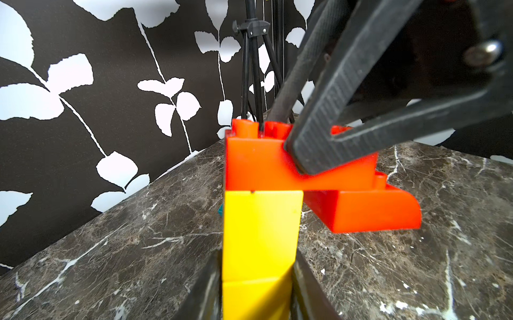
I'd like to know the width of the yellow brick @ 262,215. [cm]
~3.0 centimetres.
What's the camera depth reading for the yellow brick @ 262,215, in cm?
~7.1 centimetres.
